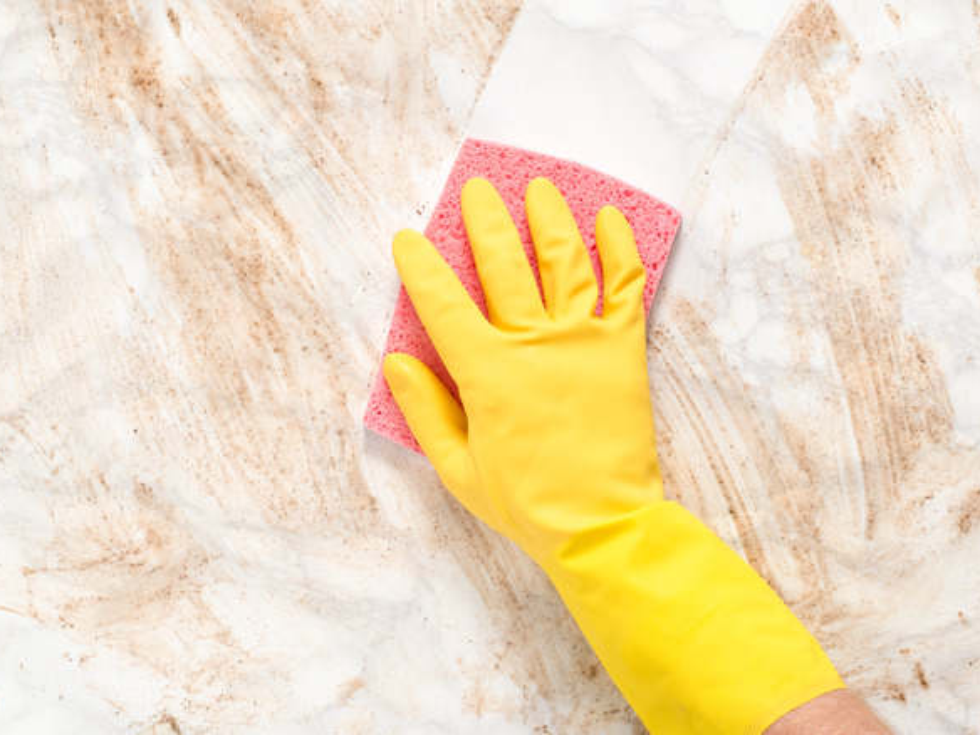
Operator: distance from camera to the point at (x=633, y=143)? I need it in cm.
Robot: 59.2 cm
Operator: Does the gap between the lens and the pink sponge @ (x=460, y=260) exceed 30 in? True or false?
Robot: false
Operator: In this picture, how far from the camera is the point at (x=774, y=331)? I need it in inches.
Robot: 23.3 in
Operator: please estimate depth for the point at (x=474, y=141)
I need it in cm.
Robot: 58.0 cm
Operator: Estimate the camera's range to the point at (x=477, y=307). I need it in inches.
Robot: 21.9 in
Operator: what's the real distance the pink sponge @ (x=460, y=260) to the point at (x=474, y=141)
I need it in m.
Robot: 0.065 m
